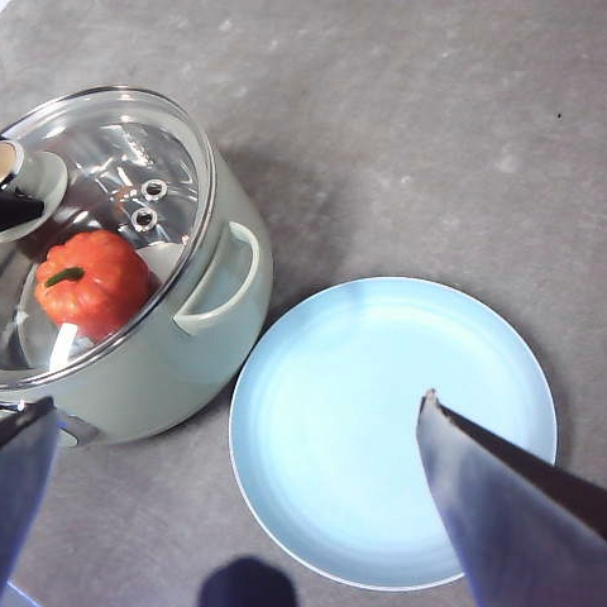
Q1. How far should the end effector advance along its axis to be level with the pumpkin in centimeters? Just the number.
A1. 25.8

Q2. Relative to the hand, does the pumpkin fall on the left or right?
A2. left

